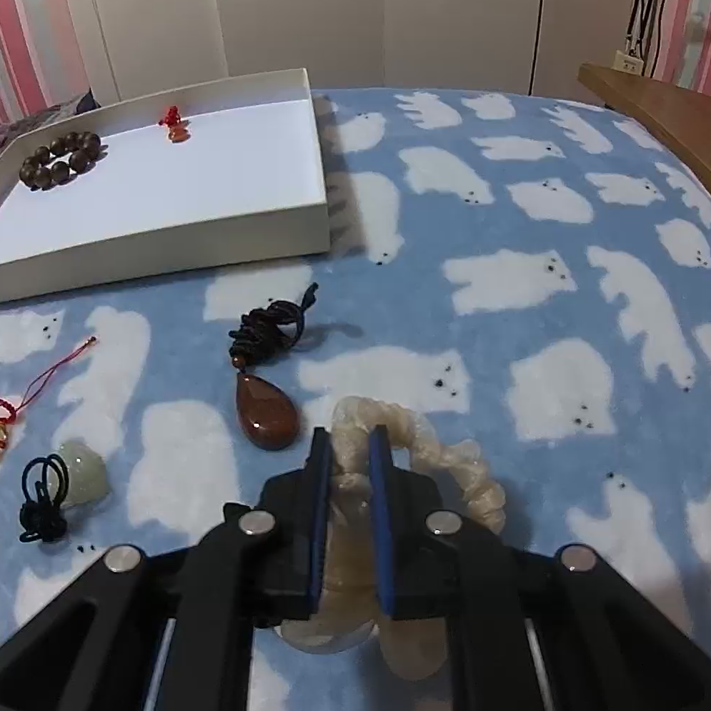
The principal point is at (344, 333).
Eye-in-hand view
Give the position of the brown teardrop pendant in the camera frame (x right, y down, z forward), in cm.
(-3.2, 3.8, 17.7)
